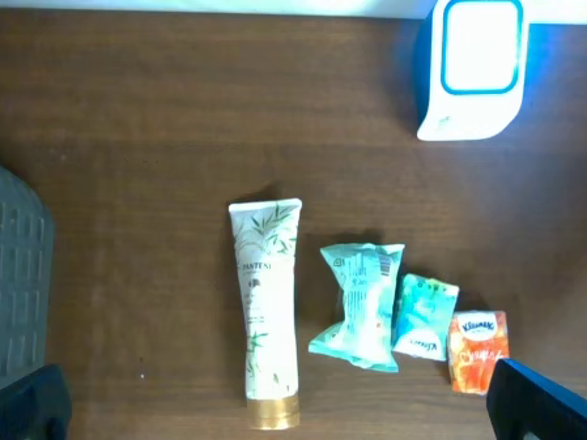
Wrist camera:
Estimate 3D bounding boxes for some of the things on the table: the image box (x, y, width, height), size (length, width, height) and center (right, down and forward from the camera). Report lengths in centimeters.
- light blue plastic packet: [309, 244, 95, 128]; [11.7, 8.0, 5.0]; [6.0, 8.1, 40.9] cm
- white cosmetic tube: [229, 198, 73, 232]; [21.0, 6.5, 4.8]; [-2.5, 8.6, 40.5] cm

